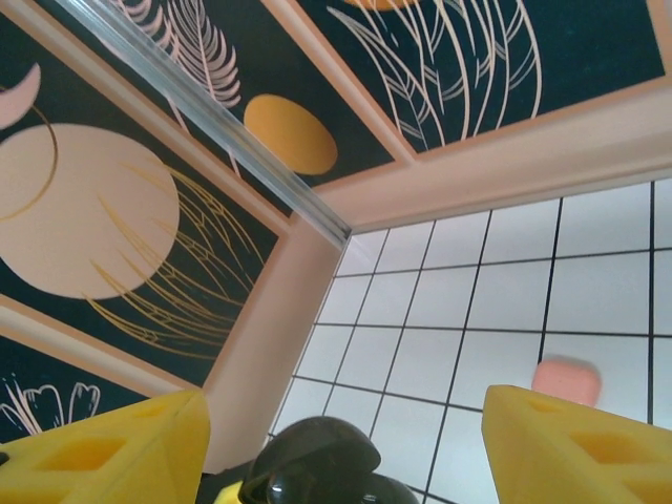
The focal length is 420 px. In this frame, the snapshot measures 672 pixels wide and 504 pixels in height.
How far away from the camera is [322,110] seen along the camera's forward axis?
24.99 inches

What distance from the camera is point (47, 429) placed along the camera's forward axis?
53.3 centimetres

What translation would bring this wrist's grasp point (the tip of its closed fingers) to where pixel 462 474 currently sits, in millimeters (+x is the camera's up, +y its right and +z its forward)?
(-198, 134, 347)

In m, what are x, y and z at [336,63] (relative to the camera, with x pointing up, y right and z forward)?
(0.258, 0.001, 0.552)

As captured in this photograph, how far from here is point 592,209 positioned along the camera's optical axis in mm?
515

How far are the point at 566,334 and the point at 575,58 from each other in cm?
29.6

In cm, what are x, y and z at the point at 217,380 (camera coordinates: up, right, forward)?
(-20.9, -19.8, 69.5)

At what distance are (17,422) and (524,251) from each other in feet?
2.243

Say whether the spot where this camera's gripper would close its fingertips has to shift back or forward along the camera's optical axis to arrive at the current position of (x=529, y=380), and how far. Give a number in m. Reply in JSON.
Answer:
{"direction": "forward", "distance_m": 0.356}

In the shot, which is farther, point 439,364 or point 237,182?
point 237,182

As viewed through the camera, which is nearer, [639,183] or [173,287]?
[639,183]

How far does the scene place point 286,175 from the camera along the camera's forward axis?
804mm

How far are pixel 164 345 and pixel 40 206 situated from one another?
26.1cm

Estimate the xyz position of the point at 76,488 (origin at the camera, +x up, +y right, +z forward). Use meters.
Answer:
(-0.032, -0.035, 0.056)

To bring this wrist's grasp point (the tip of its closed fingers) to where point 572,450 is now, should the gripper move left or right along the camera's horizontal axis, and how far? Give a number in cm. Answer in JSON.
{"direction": "right", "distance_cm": 3.4}

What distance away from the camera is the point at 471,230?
2.073 feet

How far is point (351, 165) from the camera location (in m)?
0.724

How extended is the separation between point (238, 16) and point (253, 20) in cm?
2.2

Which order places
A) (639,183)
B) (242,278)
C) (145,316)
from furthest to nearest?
(242,278) → (145,316) → (639,183)

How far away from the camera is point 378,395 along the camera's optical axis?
57.4 cm

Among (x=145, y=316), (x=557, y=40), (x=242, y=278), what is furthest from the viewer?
(x=242, y=278)

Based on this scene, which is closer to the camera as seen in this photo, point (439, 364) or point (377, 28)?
point (377, 28)

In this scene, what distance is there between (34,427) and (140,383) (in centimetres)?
13.3

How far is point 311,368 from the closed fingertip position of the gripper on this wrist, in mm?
626

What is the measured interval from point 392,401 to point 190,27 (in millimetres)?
594

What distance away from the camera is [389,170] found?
27.50 inches

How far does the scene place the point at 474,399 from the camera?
47.9 centimetres
